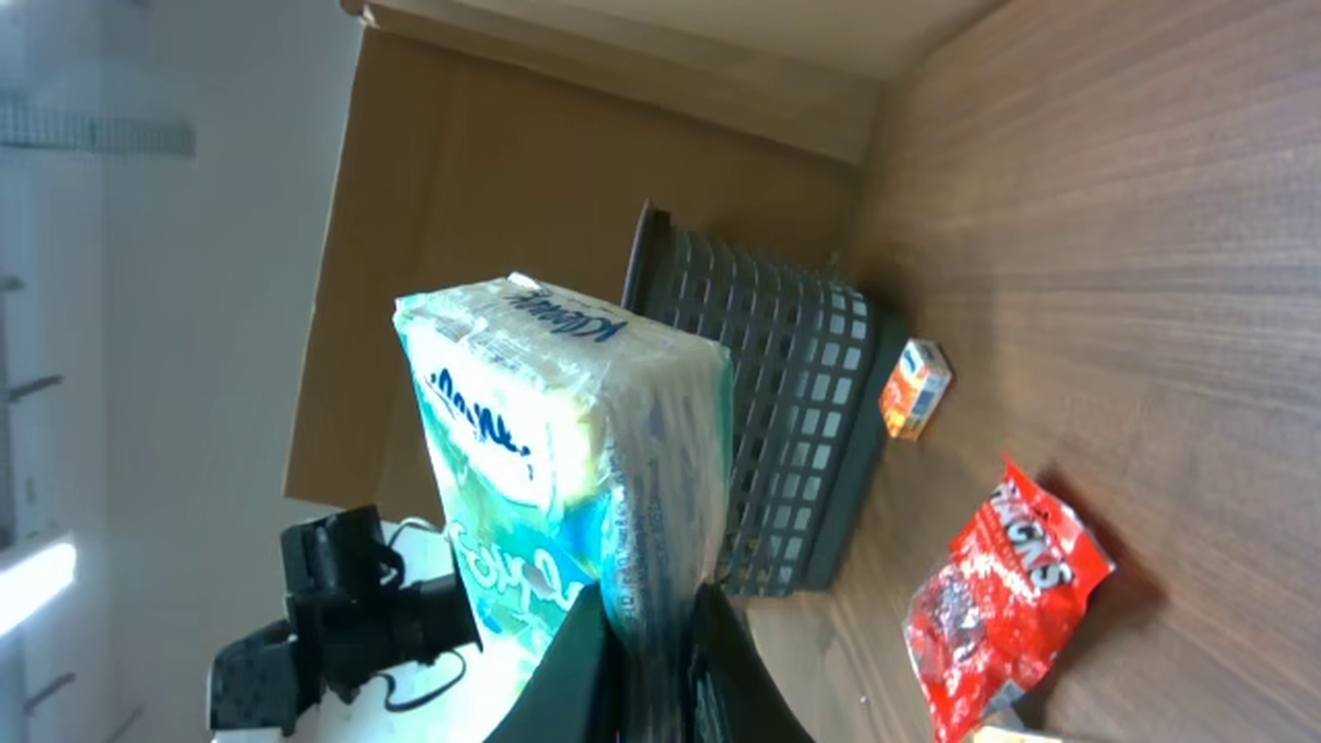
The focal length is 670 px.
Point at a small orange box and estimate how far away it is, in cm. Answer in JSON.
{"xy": [919, 378], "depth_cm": 55.3}
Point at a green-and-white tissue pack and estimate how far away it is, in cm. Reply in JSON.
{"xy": [574, 399], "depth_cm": 8.1}
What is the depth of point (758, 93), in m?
0.93
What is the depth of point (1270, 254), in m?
0.29
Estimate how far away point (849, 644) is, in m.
0.64
